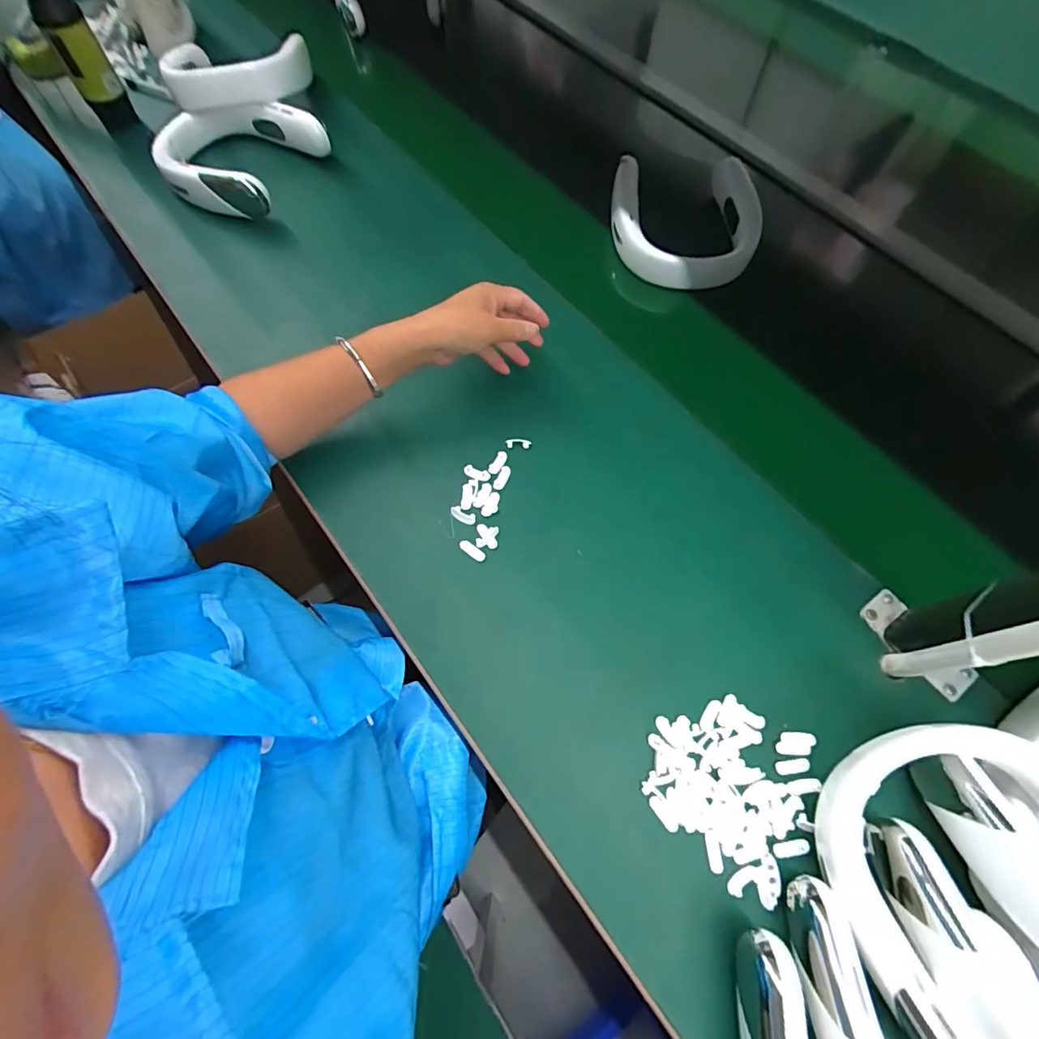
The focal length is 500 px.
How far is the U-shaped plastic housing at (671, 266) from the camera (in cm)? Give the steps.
Edge pixels: (610, 222), (763, 222)
Actual size: about 19.9 cm
Size in the image = 763 - 610 = 153 px
Depth = focal length * actual size / size in the image = 500 * 19.9 / 153 = 65.0 cm
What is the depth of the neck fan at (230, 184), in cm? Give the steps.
Edge pixels: (156, 167), (331, 147)
Actual size: about 23.5 cm
Size in the image = sqrt((331 - 156)^2 + (167 - 147)^2) = 176 px
Depth = focal length * actual size / size in the image = 500 * 23.5 / 176 = 66.8 cm
